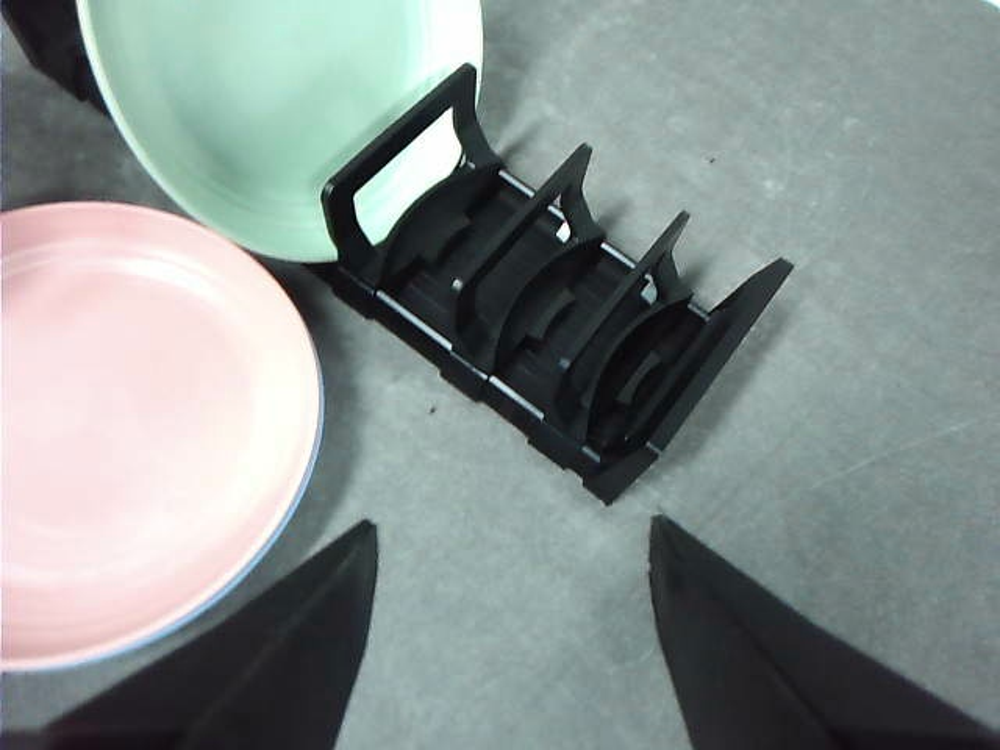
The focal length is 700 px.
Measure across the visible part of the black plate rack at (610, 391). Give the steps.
Actual size: about 18.0 cm
Edge pixels: (368, 147), (706, 388)
Apparent size = sqrt((706 - 368)^2 + (388 - 147)^2) = 415 px
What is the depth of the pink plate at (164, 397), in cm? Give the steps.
Actual size: about 18.8 cm
Edge pixels: (161, 213), (161, 633)
Apparent size = 633 - 213 = 420 px
Distance from the camera = focal length * actual size / apparent size = 700 * 18.8 / 420 = 31.3 cm
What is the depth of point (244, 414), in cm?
32.8
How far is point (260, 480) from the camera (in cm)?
31.4
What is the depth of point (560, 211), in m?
0.375
